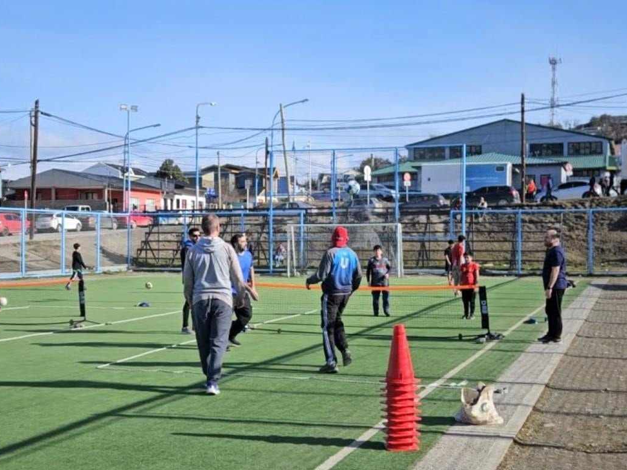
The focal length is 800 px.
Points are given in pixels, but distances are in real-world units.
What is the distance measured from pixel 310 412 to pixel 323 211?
33.5 metres

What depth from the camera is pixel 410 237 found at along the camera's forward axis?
41029mm

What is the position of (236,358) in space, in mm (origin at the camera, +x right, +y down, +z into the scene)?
(-1183, 1905, 12322)

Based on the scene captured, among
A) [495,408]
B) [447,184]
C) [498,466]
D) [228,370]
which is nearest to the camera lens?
[498,466]

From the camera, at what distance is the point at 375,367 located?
1155 centimetres

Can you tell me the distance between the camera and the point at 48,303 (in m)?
22.2

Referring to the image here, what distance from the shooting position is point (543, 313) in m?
19.3

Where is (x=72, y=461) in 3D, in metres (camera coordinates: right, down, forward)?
(-2.04, 1.92, 6.79)

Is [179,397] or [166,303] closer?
[179,397]

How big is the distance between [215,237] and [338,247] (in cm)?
206

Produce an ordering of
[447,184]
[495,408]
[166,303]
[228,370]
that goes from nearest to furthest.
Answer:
[495,408] → [228,370] → [166,303] → [447,184]

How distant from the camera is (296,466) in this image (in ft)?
21.7

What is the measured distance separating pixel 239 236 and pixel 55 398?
5.39 m

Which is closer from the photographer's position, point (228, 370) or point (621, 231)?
point (228, 370)

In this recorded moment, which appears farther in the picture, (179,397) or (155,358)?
(155,358)

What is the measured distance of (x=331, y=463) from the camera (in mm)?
6669

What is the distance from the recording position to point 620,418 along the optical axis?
337 inches

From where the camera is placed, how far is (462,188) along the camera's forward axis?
3591cm

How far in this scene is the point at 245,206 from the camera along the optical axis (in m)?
68.9

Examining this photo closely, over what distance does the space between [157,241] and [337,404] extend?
35866 mm

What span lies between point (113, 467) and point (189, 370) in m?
4.70

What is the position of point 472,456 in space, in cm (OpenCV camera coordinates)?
(136, 190, 687)

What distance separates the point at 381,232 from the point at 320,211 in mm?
6255
